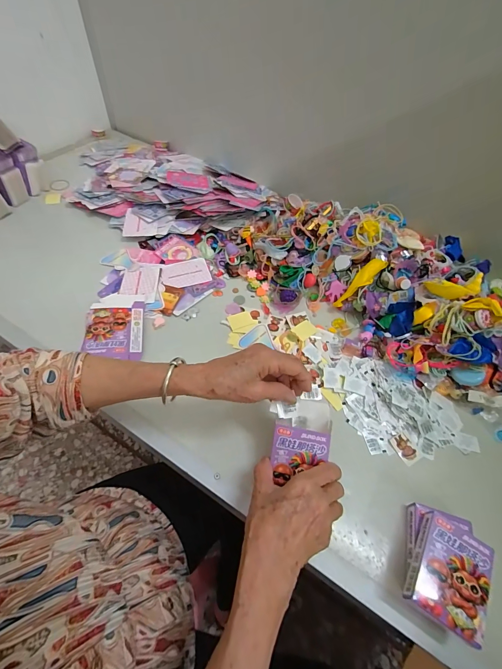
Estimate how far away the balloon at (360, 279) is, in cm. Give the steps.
Edges: (381, 259), (337, 307)
Real size ≈ 11.5 cm
Apparent size = √((381 - 337)² + (307 - 259)²) = 65 px
Focal length ≈ 310 px
Distance = focal length · real size / apparent size = 310 · 11.5 / 65 = 54.8 cm
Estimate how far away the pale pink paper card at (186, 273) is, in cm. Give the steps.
Edges: (161, 280), (209, 269)
Real size ≈ 9.4 cm
Apparent size = √((209 - 161)² + (280 - 269)²) = 49 px
Distance = focal length · real size / apparent size = 310 · 9.4 / 49 = 59.5 cm
